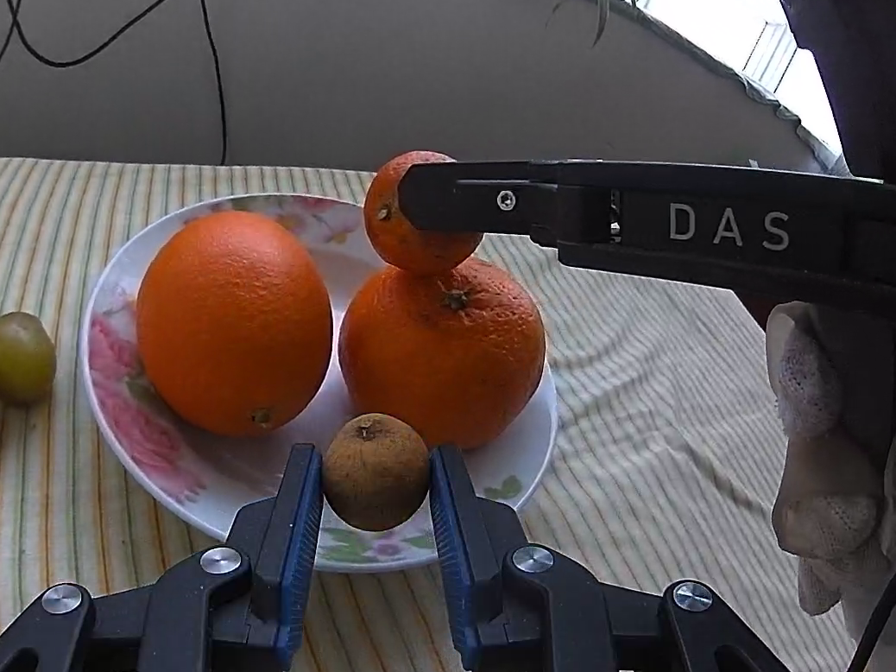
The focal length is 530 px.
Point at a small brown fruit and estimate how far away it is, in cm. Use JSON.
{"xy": [375, 479], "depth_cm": 10.9}
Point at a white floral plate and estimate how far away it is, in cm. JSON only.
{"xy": [108, 301], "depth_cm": 16.9}
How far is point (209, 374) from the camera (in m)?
0.14
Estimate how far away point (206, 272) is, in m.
0.15
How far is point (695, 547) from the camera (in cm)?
19.5
